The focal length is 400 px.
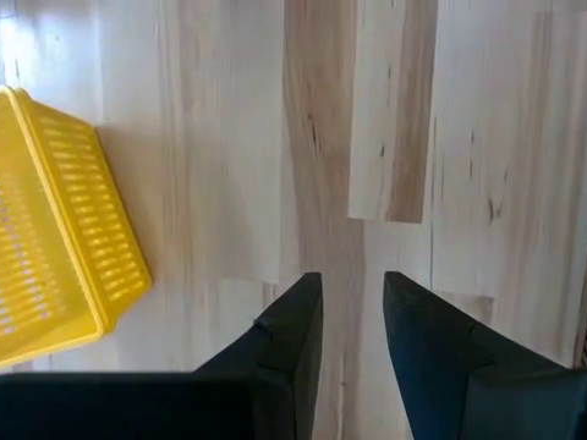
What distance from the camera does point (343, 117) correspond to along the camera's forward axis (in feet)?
0.76

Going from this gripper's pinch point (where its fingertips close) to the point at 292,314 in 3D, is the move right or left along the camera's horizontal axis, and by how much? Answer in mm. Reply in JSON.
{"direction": "left", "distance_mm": 18}

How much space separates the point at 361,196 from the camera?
236mm

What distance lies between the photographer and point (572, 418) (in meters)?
0.04

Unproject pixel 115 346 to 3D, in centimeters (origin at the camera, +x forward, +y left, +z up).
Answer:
(31.6, 13.8, -9.8)

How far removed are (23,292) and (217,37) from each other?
22.7 cm

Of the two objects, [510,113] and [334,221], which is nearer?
[510,113]

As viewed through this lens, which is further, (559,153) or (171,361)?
(171,361)

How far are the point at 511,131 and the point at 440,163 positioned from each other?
0.04 meters

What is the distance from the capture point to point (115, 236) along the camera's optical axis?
27.2 cm

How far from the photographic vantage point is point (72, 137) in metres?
0.26

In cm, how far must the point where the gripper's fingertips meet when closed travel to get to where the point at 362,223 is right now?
13.3

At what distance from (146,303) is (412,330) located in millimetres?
260

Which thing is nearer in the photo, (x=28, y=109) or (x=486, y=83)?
(x=486, y=83)

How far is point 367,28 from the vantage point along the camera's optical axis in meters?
0.22

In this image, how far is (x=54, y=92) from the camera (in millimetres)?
298

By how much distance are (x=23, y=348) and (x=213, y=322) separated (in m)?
0.12

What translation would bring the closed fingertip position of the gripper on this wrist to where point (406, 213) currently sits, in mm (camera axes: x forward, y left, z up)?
(120, -49, 24)

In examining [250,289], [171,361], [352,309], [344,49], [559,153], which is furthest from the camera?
[171,361]

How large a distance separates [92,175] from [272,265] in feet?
0.43

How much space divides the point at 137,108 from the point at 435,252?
8.58 inches

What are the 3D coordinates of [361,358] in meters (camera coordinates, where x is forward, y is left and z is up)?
(0.251, -0.044, -0.089)

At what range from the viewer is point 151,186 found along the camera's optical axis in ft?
0.93

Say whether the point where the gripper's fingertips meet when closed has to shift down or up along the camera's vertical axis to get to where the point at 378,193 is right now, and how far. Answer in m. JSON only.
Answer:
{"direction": "up", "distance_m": 0.036}

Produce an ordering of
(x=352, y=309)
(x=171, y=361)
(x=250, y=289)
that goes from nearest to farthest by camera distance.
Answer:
1. (x=352, y=309)
2. (x=250, y=289)
3. (x=171, y=361)

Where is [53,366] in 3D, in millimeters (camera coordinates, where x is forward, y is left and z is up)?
(342, 200, -122)

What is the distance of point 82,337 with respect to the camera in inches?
9.27
